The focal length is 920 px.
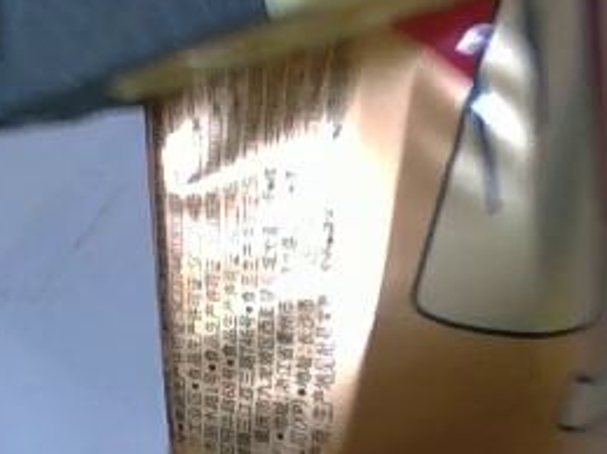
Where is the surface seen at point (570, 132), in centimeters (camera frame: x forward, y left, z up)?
(9.8, -2.8, 1.0)

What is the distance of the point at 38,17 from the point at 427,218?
0.047 meters

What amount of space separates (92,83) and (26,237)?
1.583ft

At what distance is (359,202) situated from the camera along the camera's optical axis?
0.101 metres

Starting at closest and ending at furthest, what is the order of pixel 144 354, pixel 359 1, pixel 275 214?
pixel 359 1
pixel 275 214
pixel 144 354

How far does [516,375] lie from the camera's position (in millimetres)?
103

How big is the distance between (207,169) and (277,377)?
2.6cm

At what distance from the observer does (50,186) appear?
0.575 meters

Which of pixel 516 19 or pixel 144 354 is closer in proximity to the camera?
pixel 516 19

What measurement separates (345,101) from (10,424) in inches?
16.38

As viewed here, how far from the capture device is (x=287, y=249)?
10.6 cm

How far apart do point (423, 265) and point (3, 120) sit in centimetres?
5.2

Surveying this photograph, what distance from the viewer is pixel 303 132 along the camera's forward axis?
103mm

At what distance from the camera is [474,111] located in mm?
96

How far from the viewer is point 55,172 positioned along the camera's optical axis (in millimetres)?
581

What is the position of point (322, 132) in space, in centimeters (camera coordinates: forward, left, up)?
(10.2, -0.2, 1.1)

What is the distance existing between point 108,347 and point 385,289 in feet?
1.244

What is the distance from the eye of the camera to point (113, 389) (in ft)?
1.450

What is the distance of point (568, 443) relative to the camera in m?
0.105

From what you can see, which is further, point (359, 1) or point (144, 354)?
point (144, 354)

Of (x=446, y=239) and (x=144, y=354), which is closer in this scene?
(x=446, y=239)

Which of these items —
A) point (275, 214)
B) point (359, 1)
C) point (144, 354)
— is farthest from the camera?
point (144, 354)

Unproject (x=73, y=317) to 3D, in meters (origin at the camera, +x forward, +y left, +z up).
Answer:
(0.490, 0.124, -0.048)
